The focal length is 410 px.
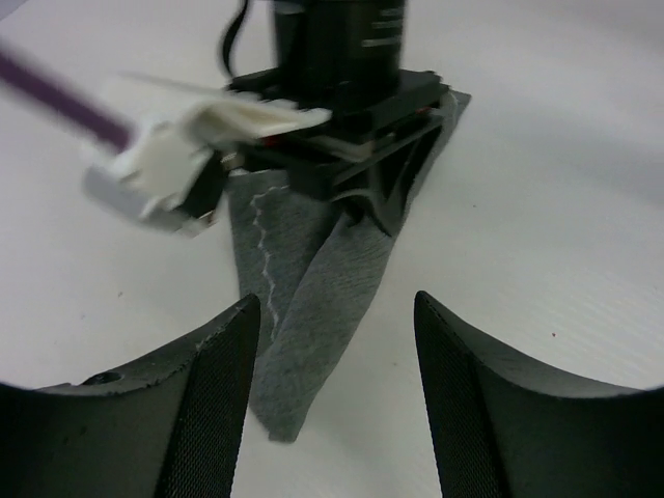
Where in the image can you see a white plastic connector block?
(156, 176)

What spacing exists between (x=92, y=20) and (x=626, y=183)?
515mm

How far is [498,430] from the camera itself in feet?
0.235

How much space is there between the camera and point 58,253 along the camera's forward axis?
12.08 inches

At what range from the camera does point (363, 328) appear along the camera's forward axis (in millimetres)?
258

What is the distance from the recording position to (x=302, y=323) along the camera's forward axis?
9.25 inches

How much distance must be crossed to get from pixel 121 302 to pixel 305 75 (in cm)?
21.3

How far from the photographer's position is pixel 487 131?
308 mm

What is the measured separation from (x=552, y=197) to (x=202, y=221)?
0.243 meters

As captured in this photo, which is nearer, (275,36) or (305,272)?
(275,36)

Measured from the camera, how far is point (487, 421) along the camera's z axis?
0.077m

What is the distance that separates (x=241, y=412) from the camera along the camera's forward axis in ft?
0.402

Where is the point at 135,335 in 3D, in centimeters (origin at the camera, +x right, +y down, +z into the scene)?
(-13.7, 5.7, 27.3)

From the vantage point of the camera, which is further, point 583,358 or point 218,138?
point 583,358

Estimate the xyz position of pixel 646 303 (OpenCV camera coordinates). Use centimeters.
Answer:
(18.8, 3.2, 24.4)

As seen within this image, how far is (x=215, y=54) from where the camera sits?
0.377 meters

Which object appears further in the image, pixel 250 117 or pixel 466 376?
pixel 250 117

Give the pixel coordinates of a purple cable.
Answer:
[52, 93]

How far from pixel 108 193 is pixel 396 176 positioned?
14.2cm
